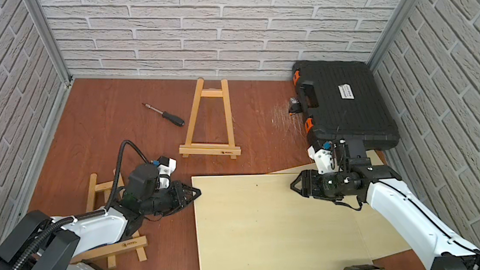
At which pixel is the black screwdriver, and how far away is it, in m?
(176, 120), 1.090 m
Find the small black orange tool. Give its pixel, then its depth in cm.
(295, 107), 113.1 cm
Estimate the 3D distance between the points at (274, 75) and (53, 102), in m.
0.871
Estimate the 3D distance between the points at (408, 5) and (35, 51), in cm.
121.5
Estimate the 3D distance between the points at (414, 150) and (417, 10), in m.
0.439
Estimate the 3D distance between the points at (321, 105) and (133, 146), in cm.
65.2
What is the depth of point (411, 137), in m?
0.998
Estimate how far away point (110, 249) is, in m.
0.795
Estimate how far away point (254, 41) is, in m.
1.144
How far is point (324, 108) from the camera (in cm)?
104.9
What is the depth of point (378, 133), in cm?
99.0
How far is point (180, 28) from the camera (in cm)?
110.0
